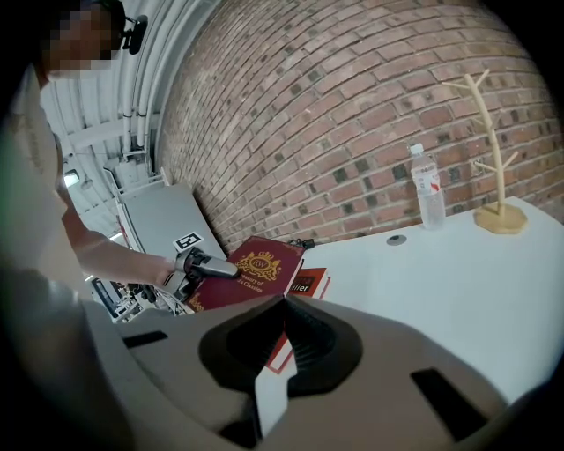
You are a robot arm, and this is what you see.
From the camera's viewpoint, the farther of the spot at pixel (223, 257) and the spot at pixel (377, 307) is the spot at pixel (223, 257).
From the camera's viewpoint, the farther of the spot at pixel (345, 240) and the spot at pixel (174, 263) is the spot at pixel (345, 240).
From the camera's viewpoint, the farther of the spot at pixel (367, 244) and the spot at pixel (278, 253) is the spot at pixel (367, 244).
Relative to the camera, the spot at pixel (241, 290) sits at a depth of twenty-two centimetres.
